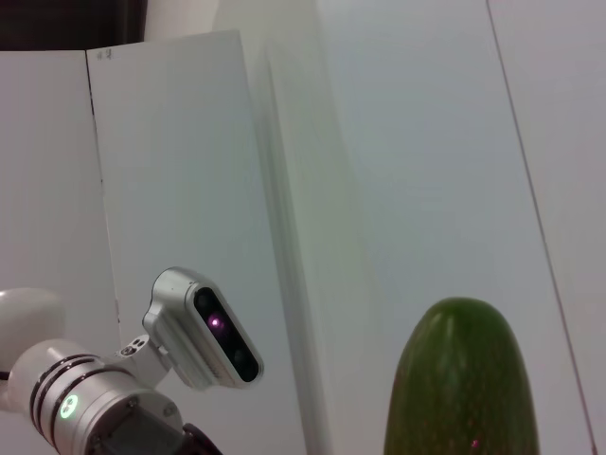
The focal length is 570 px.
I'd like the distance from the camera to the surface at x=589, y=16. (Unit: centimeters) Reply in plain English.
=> The surface at x=589, y=16 appears at a camera distance of 43.7 cm.
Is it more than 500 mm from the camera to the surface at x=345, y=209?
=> yes
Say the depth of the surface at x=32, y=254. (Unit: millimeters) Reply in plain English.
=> The distance between the lens and the surface at x=32, y=254 is 1300 mm.
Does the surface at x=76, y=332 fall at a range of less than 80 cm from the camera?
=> no
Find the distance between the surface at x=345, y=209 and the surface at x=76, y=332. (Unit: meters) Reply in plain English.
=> Going straight from the surface at x=345, y=209 to the surface at x=76, y=332 covers 0.764 m.
